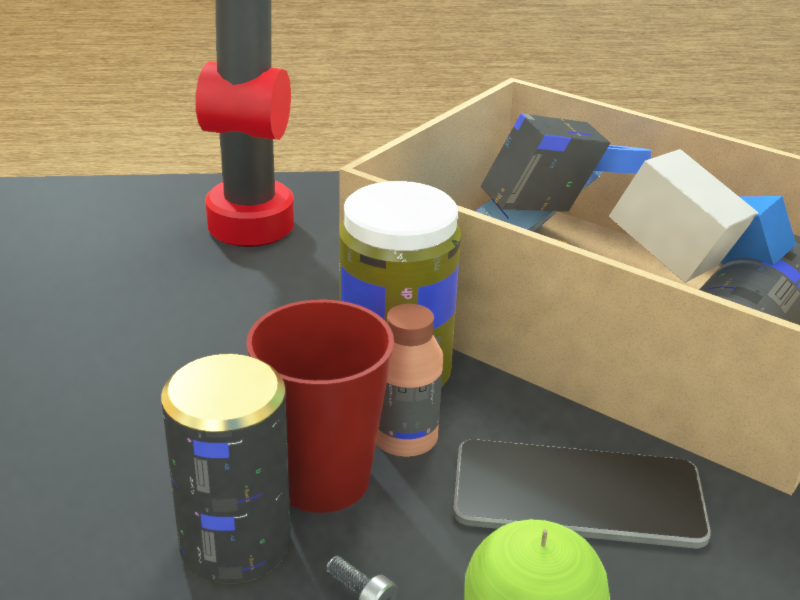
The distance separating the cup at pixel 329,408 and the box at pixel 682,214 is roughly three hundred six millimetres.
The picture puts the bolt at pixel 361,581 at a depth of five hundred seventy-two millimetres.
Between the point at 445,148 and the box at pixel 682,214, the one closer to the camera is the box at pixel 682,214.
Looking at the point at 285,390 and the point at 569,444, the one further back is the point at 569,444.
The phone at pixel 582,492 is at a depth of six hundred fifty millimetres.
